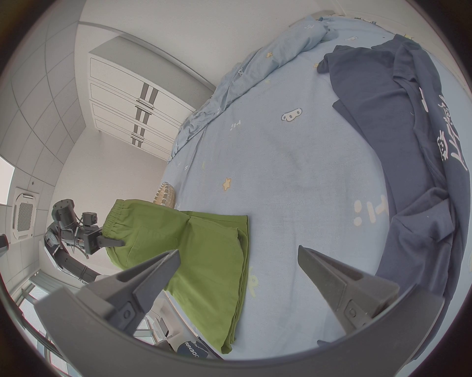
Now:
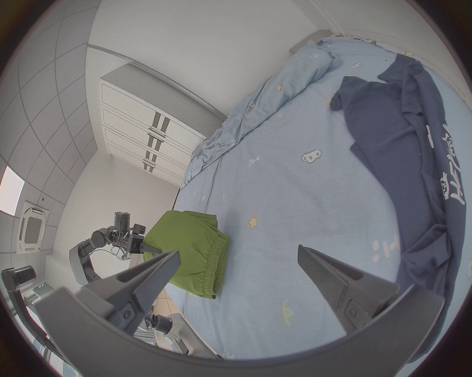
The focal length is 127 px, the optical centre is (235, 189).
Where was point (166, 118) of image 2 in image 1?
[154, 89]
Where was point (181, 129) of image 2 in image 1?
[170, 101]
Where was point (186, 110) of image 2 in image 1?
[176, 81]
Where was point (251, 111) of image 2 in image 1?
[238, 78]
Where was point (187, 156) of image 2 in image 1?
[175, 130]
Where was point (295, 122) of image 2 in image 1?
[280, 85]
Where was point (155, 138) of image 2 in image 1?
[143, 111]
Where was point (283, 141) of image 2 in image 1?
[265, 104]
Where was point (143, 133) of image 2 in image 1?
[131, 106]
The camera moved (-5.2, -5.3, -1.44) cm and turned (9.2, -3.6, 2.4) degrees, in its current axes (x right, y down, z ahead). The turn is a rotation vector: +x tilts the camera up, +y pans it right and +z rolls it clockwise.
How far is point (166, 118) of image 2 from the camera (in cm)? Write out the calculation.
Match in image 1: (154, 89)
Lens distortion: too large to triangulate
Depth ≈ 119.7 cm
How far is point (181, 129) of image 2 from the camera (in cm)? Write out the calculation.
Match in image 1: (170, 101)
Lens distortion: too large to triangulate
Depth ≈ 132.8 cm
